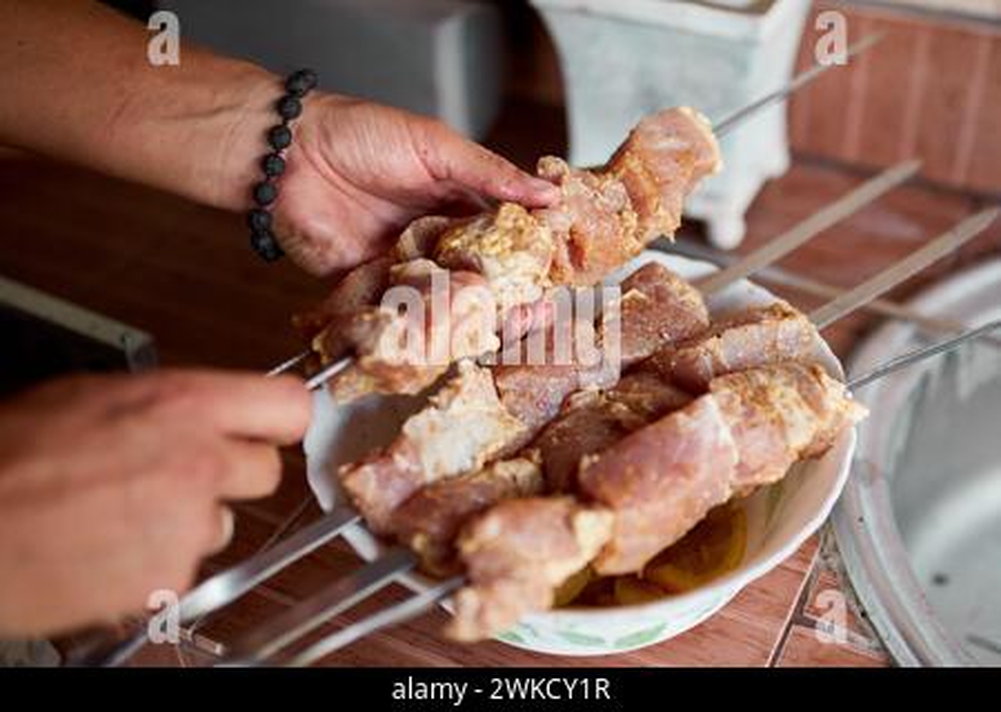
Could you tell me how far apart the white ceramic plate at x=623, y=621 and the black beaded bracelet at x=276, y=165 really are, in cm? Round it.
26

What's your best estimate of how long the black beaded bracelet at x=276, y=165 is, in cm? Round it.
8

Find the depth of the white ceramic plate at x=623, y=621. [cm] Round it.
62

